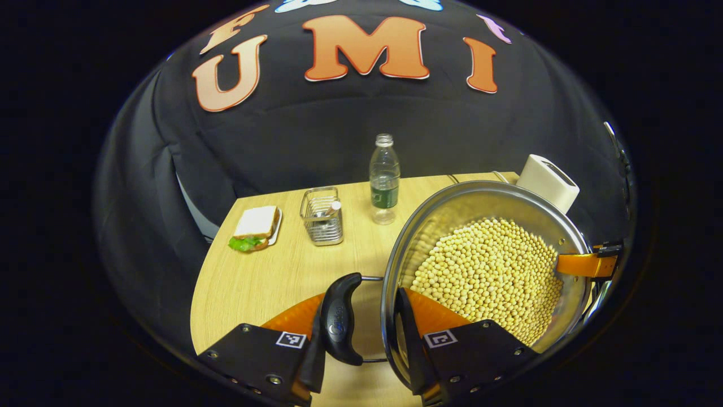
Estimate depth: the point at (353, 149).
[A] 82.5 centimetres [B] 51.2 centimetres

[B]

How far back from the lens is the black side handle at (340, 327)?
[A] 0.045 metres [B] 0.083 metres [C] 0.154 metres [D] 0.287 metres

[B]

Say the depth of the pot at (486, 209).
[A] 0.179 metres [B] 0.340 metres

[A]

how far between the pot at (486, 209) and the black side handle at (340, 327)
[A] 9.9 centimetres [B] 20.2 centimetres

[B]

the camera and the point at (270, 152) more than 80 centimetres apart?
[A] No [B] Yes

[A]

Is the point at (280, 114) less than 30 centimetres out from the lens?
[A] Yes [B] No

[B]

